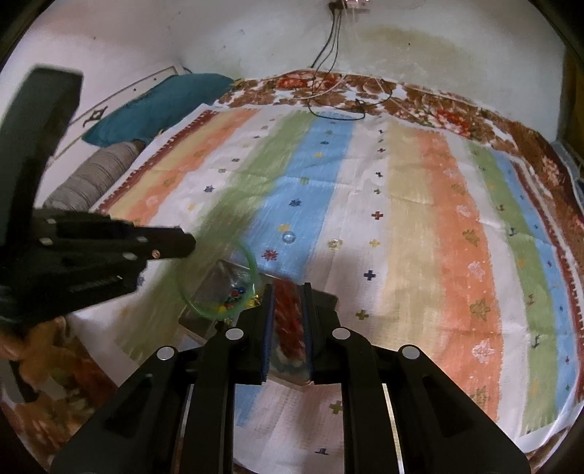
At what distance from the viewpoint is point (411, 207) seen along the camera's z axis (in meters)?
0.357

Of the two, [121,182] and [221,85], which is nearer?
[121,182]

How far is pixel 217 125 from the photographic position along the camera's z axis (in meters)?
0.667

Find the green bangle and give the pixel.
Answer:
(189, 292)

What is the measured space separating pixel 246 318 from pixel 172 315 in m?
0.229

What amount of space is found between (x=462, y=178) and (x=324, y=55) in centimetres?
78.4

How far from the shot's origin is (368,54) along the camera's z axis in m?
0.668

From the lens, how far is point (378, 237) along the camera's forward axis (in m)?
0.325

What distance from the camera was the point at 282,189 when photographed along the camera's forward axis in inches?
16.45

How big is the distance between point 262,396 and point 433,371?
20.0 centimetres

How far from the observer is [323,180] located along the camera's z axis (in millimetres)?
421

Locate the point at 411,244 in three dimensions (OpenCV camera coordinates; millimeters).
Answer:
(184, 10, 310)

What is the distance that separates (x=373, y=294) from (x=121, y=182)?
71.7cm

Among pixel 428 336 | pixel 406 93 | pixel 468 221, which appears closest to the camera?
pixel 428 336

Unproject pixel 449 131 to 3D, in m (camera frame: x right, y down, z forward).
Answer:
(0.539, -0.364, 0.560)

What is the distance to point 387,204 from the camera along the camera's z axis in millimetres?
365

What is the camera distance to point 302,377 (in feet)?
0.518

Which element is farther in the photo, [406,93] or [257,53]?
[257,53]

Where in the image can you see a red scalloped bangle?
(288, 321)
